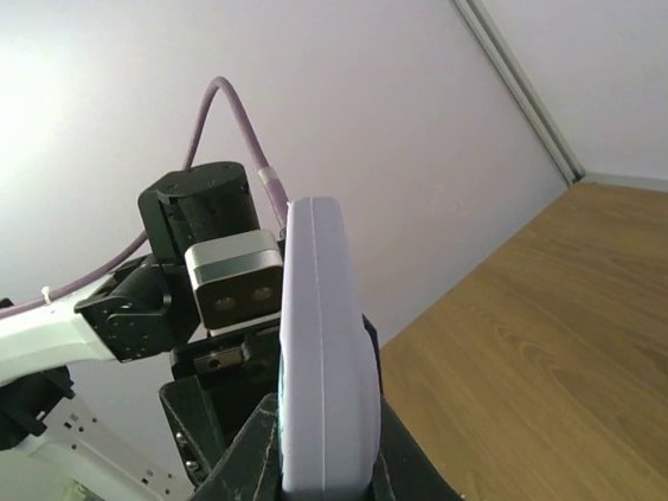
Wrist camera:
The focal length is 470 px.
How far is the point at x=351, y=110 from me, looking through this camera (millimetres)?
770 millimetres

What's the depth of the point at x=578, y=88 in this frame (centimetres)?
69.4 centimetres

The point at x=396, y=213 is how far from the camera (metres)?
0.823 metres

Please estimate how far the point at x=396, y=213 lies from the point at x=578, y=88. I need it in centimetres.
33.4 centimetres

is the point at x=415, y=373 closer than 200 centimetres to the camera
yep

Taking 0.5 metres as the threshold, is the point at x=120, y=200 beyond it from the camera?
yep

